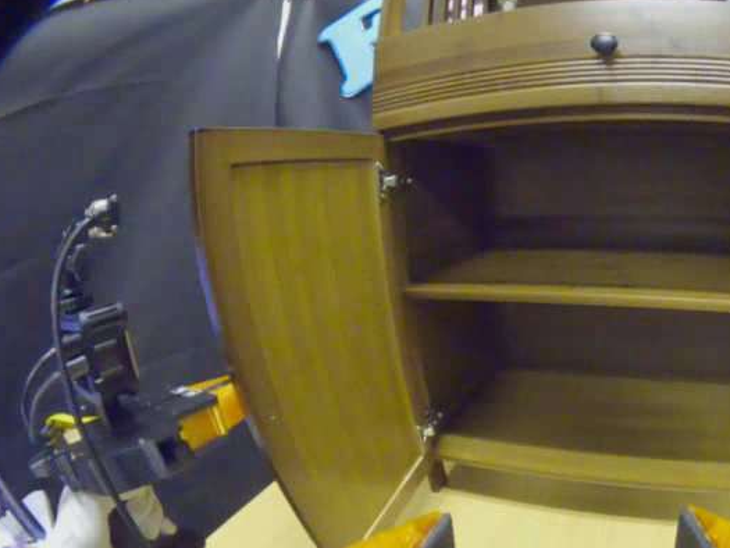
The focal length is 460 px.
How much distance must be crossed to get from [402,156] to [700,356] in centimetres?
63.7

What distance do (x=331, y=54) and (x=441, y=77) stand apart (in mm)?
761

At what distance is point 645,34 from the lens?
318 mm

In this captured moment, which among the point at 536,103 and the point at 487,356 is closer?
the point at 536,103

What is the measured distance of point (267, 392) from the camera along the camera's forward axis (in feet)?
1.200

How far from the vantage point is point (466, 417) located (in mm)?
670

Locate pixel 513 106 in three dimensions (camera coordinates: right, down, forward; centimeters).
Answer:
(13.1, -19.7, 40.8)

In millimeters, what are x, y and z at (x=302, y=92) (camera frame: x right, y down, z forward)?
(-205, -504, 1034)

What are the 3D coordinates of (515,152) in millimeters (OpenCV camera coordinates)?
(241, -246, 721)

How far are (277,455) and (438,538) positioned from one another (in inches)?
10.75

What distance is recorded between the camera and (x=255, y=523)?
59.5 centimetres

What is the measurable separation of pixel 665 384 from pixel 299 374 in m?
0.631

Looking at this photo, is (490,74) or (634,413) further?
(634,413)

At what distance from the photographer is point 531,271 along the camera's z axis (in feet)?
1.788

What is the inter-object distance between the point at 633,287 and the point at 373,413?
342 millimetres

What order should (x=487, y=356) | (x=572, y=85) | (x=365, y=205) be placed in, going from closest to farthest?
(x=572, y=85) → (x=365, y=205) → (x=487, y=356)

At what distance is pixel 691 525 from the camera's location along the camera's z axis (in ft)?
0.274

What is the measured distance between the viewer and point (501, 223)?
0.756 meters

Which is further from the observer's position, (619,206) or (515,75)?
(619,206)

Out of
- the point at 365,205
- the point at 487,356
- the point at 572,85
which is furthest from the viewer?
the point at 487,356

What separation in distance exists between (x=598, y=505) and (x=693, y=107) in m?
0.605

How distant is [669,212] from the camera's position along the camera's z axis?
1.954 feet

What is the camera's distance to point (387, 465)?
0.510 meters
